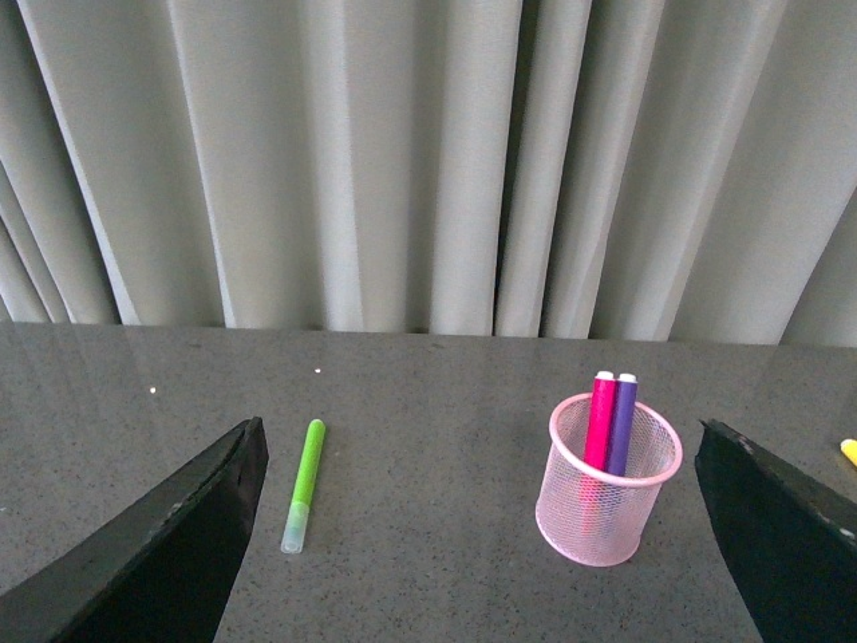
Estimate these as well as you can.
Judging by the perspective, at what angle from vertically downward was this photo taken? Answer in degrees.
61
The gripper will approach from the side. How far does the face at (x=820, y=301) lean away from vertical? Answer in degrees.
3
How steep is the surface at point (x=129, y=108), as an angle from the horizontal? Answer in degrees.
87
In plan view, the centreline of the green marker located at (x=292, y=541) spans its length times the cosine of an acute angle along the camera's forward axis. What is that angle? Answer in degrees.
3
